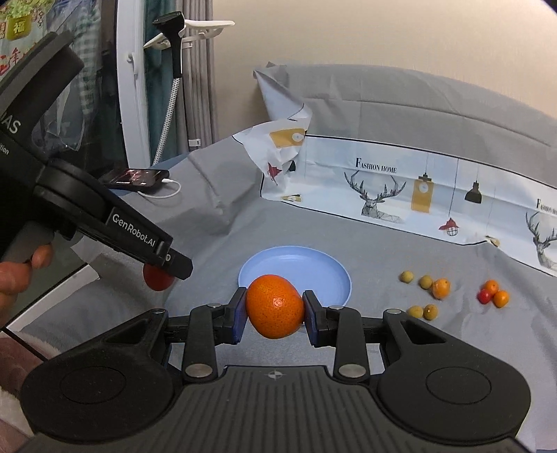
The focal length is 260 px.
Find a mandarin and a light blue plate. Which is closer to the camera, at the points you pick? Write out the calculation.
Mandarin: at (275, 308), depth ≈ 11.5 cm
Light blue plate: at (308, 268), depth ≈ 49.2 cm
Compare the depths: 11.5 < 49.2
Answer: mandarin
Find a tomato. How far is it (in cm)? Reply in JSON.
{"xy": [155, 277], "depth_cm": 18.4}
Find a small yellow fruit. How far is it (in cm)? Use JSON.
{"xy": [418, 310], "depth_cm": 37.7}
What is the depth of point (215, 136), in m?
1.16
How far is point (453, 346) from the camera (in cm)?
5.9
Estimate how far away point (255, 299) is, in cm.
12.0
